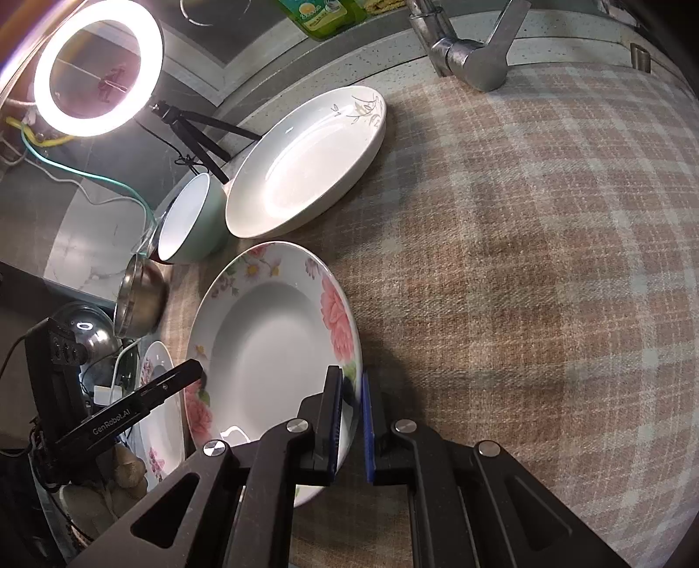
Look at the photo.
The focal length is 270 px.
| the spot at pixel (405, 320) vs the spot at pixel (573, 362) farther | The spot at pixel (405, 320). |
| viewer distance to the spot at pixel (287, 150) | 26.2 centimeters. |
| the spot at pixel (489, 423) distance from lens | 10.9 centimeters. |
| nearer to lens (the spot at pixel (504, 244) / the spot at pixel (207, 199)) | The spot at pixel (504, 244). |
| the spot at pixel (555, 254) z distance from camera | 10.9 centimeters. |
| Euclidean the spot at pixel (555, 254)–the spot at pixel (489, 423) | 9.1 centimeters. |
